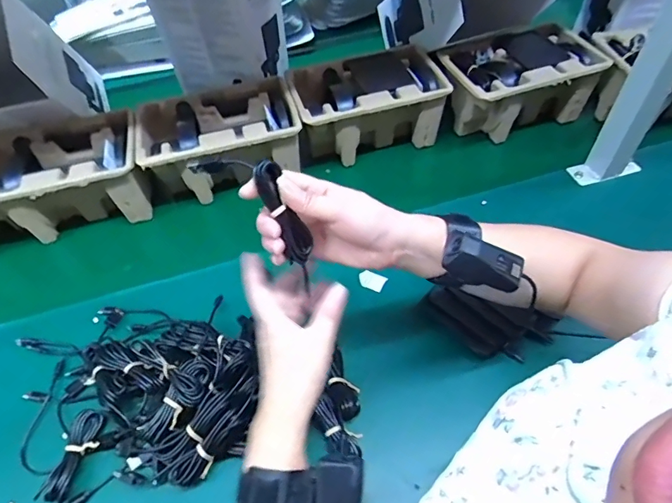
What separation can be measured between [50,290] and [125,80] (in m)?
0.470

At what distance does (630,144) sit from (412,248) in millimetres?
465

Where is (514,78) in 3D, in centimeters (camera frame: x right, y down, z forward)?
(26.9, -26.3, 68.3)

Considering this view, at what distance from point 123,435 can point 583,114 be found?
2.606 feet

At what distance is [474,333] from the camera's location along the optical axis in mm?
513

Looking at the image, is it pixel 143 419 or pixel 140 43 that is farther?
pixel 140 43

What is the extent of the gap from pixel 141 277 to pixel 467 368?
1.727 ft

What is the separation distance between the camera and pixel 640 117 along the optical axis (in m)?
0.614

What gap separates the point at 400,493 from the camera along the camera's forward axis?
0.427 meters

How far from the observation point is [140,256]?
2.378 feet

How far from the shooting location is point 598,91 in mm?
698

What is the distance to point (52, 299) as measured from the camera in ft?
2.293

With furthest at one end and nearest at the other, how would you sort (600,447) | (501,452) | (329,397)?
1. (329,397)
2. (501,452)
3. (600,447)

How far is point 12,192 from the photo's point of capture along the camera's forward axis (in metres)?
0.574

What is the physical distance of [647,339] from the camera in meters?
0.290

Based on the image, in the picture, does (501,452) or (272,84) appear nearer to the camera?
(501,452)

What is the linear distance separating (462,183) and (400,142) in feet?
0.421

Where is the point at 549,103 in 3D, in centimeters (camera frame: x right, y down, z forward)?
(33.3, -23.0, 70.4)

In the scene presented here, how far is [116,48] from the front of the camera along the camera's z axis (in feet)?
2.939

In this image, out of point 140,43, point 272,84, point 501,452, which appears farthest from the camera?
point 140,43

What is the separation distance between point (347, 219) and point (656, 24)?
658 millimetres

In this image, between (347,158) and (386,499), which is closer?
(386,499)

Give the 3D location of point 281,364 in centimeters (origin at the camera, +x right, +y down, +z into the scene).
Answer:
(-4.3, 9.0, 35.9)
